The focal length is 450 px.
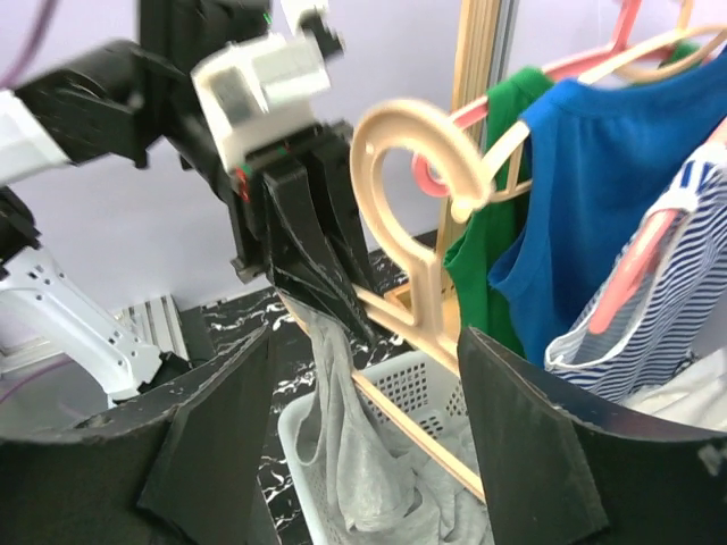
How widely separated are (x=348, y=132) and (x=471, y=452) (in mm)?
492

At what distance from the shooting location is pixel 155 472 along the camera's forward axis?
6.7cm

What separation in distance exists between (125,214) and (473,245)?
0.584 m

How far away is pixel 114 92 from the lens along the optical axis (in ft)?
0.903

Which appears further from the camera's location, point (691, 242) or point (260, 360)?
point (691, 242)

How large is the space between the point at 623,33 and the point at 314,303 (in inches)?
14.57

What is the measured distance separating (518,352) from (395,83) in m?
0.532

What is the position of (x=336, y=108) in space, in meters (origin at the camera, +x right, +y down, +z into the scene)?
(-0.056, -0.302, 0.794)

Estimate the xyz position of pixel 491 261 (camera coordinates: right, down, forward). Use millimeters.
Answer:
(137, -17, 495)

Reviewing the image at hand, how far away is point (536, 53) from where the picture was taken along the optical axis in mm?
826

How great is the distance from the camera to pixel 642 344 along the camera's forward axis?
38.2 cm

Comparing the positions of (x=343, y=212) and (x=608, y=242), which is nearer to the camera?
(x=343, y=212)

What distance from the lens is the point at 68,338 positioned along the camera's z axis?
468 millimetres

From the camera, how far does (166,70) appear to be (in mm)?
262

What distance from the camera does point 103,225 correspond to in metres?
0.731

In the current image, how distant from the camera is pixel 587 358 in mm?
354

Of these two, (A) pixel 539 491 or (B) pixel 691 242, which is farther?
(B) pixel 691 242

